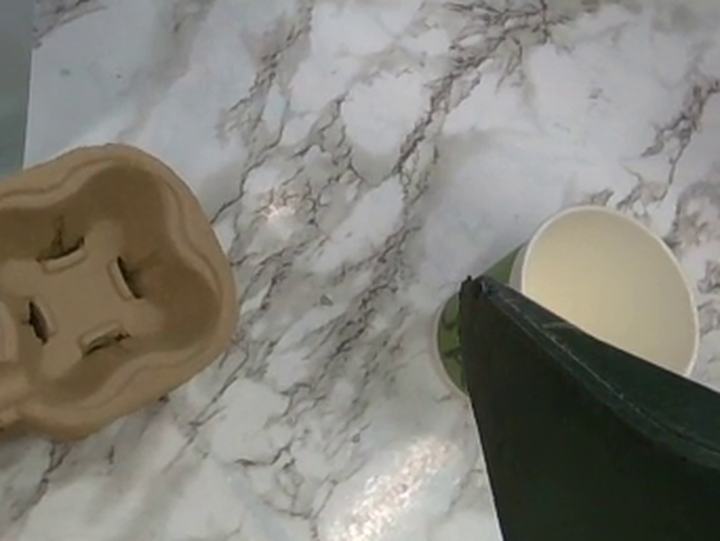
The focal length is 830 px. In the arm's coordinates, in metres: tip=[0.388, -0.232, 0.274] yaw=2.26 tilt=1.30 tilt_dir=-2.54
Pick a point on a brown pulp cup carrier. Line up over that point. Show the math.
Brown pulp cup carrier: at (87, 289)
Where the gripper would land: (98, 434)
Error right in the picture ≈ -0.006 m
Error up in the picture ≈ 0.066 m
Picture right, in the arm's axes = (cos(yaw), sin(yaw)) = (cos(2.26), sin(2.26)) = (-0.636, 0.772)
Picture up, in the arm's axes = (-sin(yaw), cos(yaw)) = (-0.772, -0.636)
Move = error right * picture right + error up * picture up = -0.006 * (-0.636, 0.772) + 0.066 * (-0.772, -0.636) = (-0.047, -0.047) m
Target = tip + move = (0.388, -0.232) + (-0.047, -0.047) = (0.341, -0.279) m
Distance to move = sqrt((-0.047)^2 + (-0.047)^2) = 0.066 m
Lined up before moving (within 0.02 m)? 0.066 >= 0.02, so no
